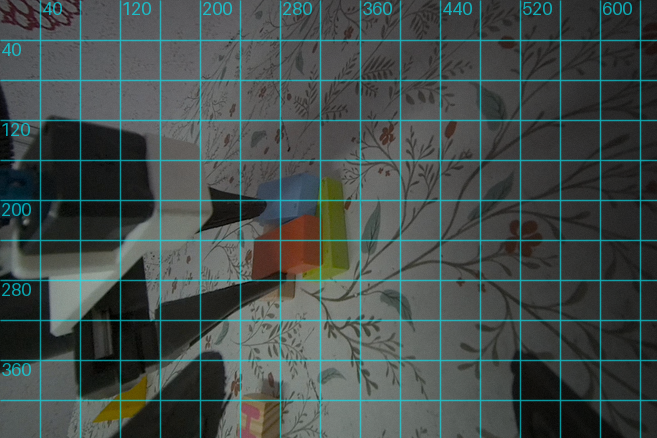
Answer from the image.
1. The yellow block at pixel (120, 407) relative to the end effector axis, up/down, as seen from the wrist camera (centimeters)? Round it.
29 cm down in the tool frame.
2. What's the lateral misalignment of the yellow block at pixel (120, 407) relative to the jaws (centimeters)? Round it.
For the yellow block at pixel (120, 407): 27 cm left.
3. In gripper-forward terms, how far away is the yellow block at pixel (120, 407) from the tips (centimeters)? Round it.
About 17 cm along the axis.
